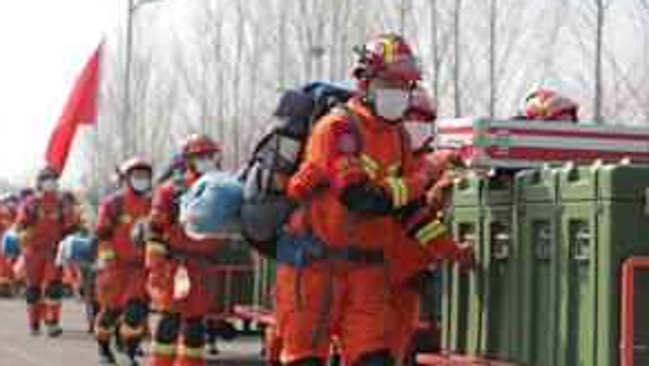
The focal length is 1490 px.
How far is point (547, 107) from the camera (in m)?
9.16
